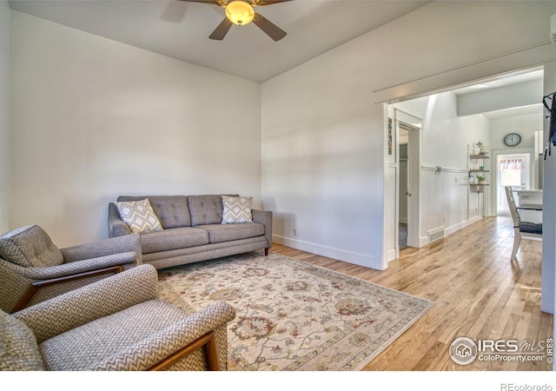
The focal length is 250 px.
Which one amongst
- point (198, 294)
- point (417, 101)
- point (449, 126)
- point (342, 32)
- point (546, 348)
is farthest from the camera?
point (449, 126)

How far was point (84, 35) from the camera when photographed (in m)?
3.11

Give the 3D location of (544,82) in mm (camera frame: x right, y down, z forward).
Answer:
(2159, -912, 2021)

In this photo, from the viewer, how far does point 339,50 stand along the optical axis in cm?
346

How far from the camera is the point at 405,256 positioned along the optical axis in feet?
11.9

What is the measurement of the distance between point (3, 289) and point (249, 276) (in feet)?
6.43

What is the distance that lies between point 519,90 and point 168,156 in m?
6.80

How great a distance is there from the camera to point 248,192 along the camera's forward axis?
15.4 ft

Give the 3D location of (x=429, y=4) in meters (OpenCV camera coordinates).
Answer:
(1.59, -2.00, 2.61)

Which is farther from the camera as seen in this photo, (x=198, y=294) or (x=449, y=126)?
(x=449, y=126)

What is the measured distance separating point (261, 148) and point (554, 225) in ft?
13.1

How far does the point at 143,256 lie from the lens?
2732 mm

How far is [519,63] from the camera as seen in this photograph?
2.11 meters

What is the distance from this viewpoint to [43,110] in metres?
2.89

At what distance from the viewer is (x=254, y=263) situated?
3338 millimetres

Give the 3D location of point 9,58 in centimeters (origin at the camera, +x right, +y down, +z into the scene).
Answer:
(-289, -147, 268)

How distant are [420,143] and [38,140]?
528cm

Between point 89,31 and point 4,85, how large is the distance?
3.77ft

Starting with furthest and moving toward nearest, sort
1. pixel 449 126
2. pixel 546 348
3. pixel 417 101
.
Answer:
pixel 449 126
pixel 417 101
pixel 546 348

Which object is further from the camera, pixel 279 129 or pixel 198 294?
pixel 279 129

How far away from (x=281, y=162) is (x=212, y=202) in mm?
1419

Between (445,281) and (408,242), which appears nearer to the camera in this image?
(445,281)

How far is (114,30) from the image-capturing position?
121 inches
